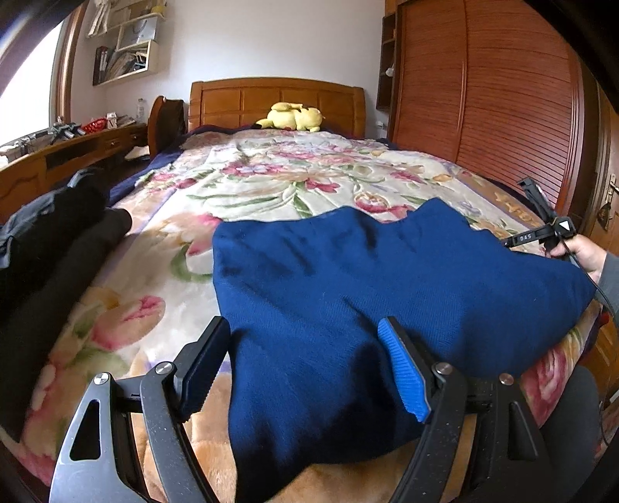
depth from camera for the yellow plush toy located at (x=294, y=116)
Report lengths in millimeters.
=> approx. 1433 mm
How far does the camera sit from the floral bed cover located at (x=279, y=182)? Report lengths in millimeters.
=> approx. 571 mm
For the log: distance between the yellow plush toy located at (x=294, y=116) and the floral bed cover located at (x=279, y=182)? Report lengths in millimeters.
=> approx. 1170 mm
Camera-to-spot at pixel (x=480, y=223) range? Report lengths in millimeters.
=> approx. 468 mm
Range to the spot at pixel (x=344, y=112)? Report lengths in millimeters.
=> approx. 1690 mm
